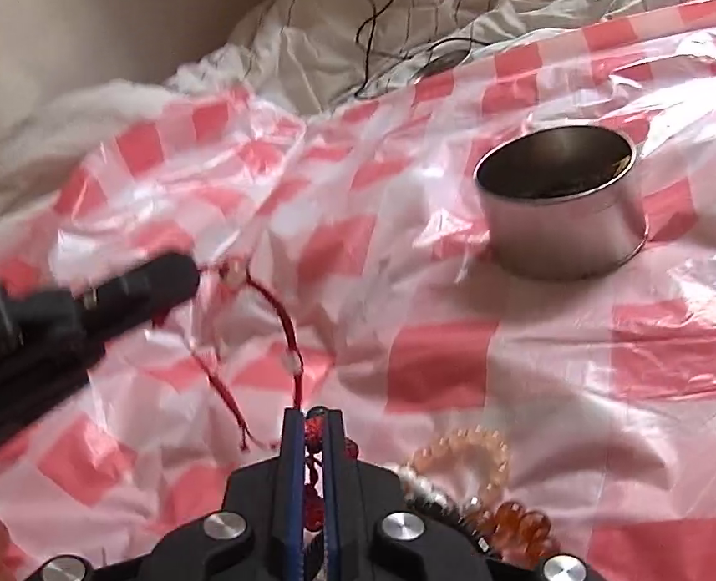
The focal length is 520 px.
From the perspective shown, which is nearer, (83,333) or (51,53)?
(83,333)

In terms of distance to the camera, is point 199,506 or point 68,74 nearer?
point 199,506

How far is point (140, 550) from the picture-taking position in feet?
0.700

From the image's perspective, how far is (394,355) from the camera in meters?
0.267

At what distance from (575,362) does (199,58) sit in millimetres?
1021

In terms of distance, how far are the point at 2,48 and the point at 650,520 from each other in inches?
38.81

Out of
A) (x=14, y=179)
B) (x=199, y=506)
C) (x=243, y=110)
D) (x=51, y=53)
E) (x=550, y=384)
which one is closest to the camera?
(x=550, y=384)

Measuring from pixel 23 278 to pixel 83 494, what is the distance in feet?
0.739

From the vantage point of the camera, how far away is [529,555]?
15.2 cm

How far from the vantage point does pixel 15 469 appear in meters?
0.279

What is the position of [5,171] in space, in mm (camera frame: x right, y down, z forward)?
(-391, -137, 466)

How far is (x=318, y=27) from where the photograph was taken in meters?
0.819

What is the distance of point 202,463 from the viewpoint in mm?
264

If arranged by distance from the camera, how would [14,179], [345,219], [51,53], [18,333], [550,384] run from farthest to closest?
[51,53]
[14,179]
[345,219]
[550,384]
[18,333]

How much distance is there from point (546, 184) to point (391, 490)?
0.862ft

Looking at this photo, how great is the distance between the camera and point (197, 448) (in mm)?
276

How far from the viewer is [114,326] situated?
0.526 ft

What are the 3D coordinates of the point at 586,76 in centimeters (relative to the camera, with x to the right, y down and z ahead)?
(21.3, -19.6, 41.1)

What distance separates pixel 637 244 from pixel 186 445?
281 mm

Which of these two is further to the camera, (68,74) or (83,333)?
(68,74)

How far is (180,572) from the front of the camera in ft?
0.217

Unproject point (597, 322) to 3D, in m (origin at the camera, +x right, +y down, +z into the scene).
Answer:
(0.109, 0.014, 0.215)

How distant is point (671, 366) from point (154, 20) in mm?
1067
